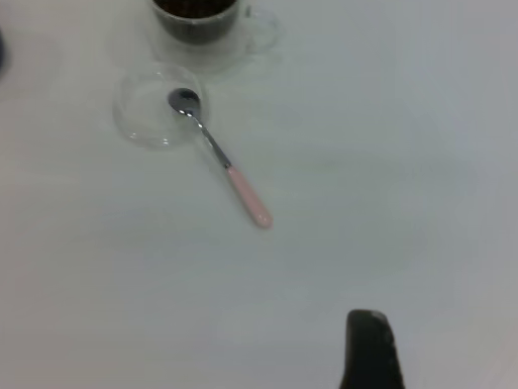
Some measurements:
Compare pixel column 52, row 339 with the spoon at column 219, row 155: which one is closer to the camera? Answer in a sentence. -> Comparing pixel column 52, row 339 with the spoon at column 219, row 155, the nearer to the camera is pixel column 52, row 339.
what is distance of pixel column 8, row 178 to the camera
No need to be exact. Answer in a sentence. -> The camera sees pixel column 8, row 178 at a depth of 52 cm.
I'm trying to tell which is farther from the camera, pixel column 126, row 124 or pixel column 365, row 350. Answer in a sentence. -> Between pixel column 126, row 124 and pixel column 365, row 350, the more distant from the lens is pixel column 126, row 124.
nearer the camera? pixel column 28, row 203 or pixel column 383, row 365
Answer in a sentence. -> Between pixel column 28, row 203 and pixel column 383, row 365, the one closer to the camera is pixel column 383, row 365.
